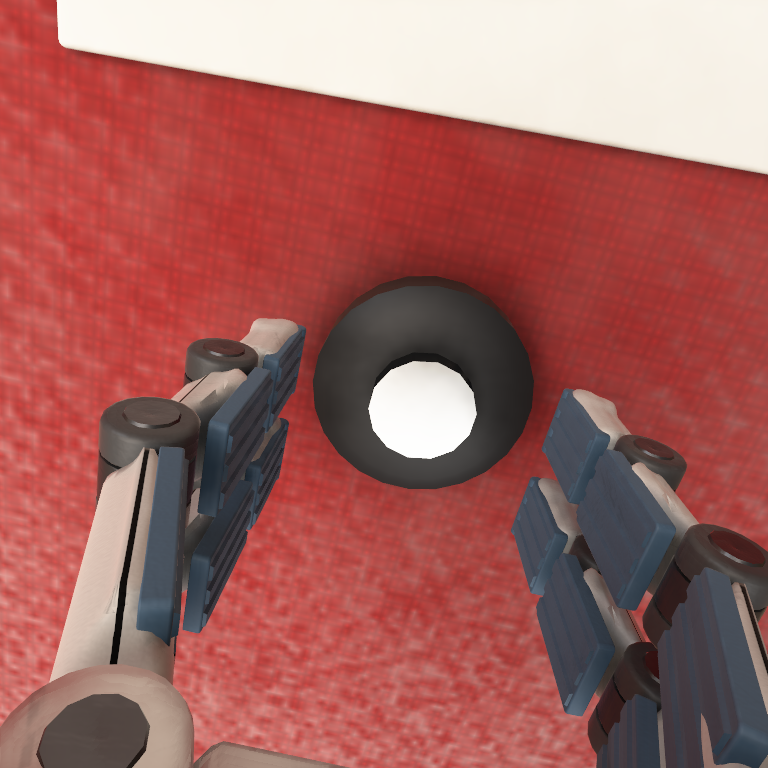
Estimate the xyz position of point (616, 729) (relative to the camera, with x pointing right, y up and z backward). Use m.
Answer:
(0.041, -0.061, -0.102)

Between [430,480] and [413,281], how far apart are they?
0.212 feet

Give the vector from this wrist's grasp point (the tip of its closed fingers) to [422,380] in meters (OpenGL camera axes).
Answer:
(0.004, 0.021, -0.022)

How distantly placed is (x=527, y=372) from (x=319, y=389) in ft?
0.21

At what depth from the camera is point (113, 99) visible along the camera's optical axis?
0.17 meters

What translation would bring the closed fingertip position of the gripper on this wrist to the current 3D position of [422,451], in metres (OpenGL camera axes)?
(0.004, 0.000, -0.030)

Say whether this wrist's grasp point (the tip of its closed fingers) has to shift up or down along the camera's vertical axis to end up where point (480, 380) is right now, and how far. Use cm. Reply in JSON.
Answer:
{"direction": "up", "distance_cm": 2.1}

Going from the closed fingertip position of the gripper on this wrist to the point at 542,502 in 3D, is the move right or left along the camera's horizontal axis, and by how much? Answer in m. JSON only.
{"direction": "right", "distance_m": 0.034}

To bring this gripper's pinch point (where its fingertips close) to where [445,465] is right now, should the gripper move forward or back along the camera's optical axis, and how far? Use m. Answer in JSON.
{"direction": "forward", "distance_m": 0.041}

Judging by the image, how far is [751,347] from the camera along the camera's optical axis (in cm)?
18.8

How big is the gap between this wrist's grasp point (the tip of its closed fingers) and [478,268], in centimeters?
7.1

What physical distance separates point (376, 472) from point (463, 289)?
0.216 ft

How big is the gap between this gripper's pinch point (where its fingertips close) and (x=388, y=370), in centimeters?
3.4

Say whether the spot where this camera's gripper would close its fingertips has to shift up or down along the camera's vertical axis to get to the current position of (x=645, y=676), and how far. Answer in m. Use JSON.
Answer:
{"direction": "down", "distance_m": 0.032}

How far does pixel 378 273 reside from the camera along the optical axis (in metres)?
0.19

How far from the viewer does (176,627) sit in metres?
0.06

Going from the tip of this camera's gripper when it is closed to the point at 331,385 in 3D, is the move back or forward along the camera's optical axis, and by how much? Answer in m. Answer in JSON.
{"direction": "forward", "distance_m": 0.033}

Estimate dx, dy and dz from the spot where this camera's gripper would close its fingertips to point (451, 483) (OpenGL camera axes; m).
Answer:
(0.015, -0.013, -0.047)

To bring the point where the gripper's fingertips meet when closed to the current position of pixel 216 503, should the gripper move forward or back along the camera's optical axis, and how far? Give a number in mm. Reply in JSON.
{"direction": "back", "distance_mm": 45}

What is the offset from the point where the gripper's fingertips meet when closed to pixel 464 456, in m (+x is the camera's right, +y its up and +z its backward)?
(0.018, -0.003, -0.039)
